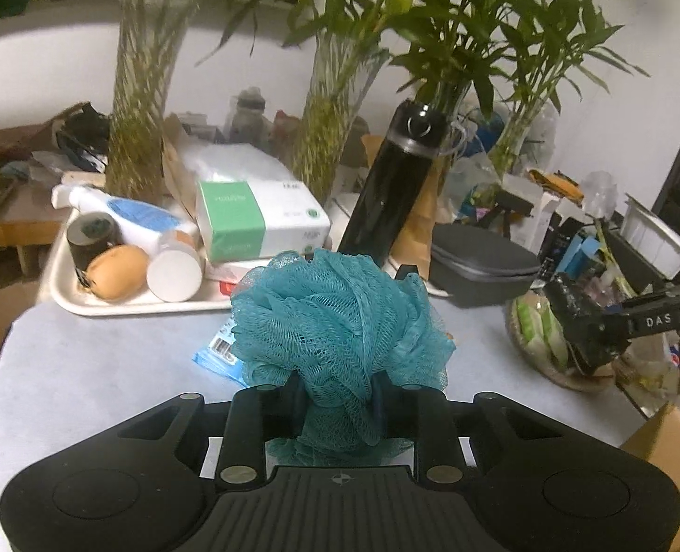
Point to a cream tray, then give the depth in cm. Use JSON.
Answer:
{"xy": [86, 302], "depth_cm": 26.8}

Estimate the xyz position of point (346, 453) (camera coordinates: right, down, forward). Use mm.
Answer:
(2, 67, 119)

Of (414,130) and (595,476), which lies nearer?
(595,476)

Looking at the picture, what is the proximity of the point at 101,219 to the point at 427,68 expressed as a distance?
0.547 metres

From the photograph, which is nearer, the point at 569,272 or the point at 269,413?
the point at 269,413

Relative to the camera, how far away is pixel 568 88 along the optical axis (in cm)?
108.1

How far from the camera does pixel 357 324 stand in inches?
4.98

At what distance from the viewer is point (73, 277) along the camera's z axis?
0.278m

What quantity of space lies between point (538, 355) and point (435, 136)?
336 millimetres

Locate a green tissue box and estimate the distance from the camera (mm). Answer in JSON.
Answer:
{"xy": [250, 218], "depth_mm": 337}

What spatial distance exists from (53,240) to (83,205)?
264mm

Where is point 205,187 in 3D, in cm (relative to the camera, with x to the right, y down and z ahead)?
(-14.5, -9.7, 35.0)

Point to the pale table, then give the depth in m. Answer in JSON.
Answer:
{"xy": [86, 364], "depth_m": 0.228}

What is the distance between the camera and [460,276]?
0.452 meters

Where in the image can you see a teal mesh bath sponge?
(338, 316)

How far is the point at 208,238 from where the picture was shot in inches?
12.86

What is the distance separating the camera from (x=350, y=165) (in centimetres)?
81.1

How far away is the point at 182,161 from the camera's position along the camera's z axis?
1.305 ft

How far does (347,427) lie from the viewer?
117 mm

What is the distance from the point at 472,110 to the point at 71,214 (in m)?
1.134

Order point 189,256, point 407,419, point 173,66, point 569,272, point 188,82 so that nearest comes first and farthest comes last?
point 407,419
point 189,256
point 173,66
point 569,272
point 188,82
